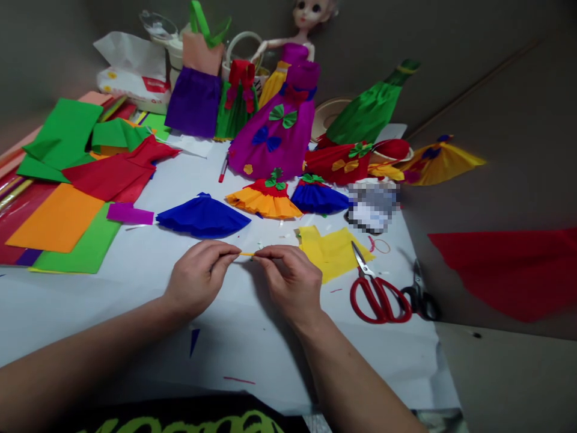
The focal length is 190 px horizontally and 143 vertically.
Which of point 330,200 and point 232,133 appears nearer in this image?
point 330,200

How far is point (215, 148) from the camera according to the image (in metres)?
0.415

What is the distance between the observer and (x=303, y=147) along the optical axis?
366 millimetres

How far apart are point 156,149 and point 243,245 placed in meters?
0.311

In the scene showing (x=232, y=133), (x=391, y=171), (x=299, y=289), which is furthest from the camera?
(x=391, y=171)

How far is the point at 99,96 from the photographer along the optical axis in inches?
12.07

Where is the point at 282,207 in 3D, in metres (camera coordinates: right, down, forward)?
(-0.013, -0.022, 0.365)

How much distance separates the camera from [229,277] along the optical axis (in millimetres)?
273

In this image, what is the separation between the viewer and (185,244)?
0.271 m

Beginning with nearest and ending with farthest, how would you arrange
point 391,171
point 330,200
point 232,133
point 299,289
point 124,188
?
point 299,289
point 124,188
point 330,200
point 232,133
point 391,171

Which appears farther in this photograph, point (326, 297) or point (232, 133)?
point (232, 133)

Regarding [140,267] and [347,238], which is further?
[347,238]

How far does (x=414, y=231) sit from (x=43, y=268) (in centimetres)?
66.8

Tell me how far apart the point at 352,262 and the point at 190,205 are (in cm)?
31.8

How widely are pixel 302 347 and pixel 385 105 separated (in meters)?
0.514

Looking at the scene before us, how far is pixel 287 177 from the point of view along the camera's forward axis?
0.412m

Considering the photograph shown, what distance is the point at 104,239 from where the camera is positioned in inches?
8.51

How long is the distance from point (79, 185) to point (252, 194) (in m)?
0.294

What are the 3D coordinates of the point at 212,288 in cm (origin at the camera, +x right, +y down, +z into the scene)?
(-8.8, 11.3, 20.5)

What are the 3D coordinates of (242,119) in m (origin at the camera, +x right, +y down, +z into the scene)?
(-0.101, -0.291, 0.409)

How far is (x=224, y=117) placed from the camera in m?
0.383

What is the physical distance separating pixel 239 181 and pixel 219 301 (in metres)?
0.297

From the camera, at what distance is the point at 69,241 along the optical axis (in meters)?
0.191
